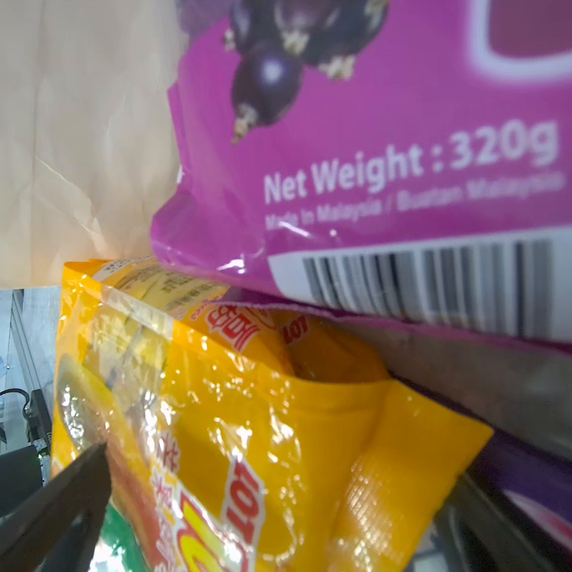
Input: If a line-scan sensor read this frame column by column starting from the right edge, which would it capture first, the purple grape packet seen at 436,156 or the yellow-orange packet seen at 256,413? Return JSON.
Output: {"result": "the purple grape packet"}
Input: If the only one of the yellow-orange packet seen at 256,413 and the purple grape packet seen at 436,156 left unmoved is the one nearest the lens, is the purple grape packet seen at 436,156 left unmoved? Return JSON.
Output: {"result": "yes"}
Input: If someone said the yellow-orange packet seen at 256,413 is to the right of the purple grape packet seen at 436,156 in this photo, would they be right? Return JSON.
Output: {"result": "no"}
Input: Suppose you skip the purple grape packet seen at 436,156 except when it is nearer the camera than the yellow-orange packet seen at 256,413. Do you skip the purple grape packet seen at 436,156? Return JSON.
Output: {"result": "no"}
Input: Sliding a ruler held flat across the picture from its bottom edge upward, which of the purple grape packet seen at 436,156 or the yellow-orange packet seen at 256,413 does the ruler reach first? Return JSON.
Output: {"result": "the yellow-orange packet"}
